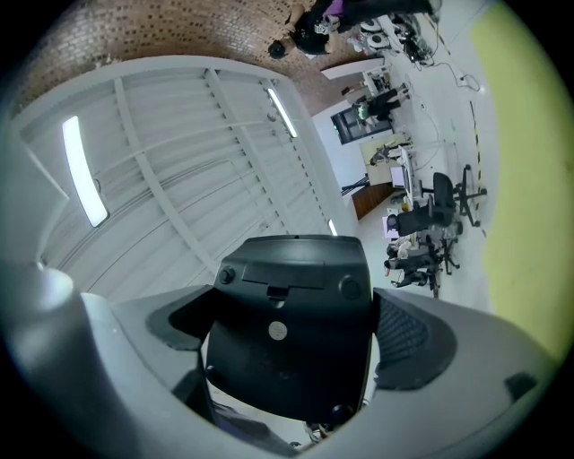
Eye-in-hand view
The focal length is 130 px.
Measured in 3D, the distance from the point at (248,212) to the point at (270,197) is 0.53 meters.
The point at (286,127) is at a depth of 2.39 meters.
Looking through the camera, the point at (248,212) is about 2.12 meters away.
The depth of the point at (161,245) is 1.21 meters.
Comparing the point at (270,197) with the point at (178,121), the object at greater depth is the point at (270,197).
